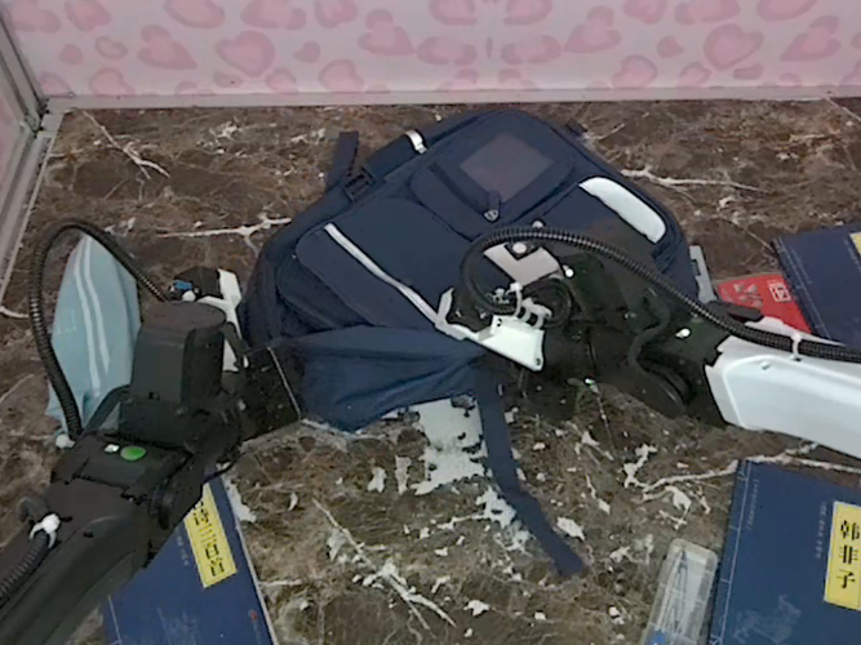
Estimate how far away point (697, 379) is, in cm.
65.3
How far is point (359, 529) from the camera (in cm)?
88.6
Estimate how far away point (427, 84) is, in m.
1.256
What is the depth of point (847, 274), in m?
1.048
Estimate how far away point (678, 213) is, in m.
1.110
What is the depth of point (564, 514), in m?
0.891
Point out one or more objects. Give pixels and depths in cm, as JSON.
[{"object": "clear plastic pen case", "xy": [684, 585], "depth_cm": 84.7}]
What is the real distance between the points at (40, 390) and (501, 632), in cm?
50.3
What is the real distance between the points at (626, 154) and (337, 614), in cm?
61.9
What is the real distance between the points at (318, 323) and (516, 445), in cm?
22.6
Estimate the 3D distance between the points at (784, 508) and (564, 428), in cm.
21.0
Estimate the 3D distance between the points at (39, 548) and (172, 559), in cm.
34.6
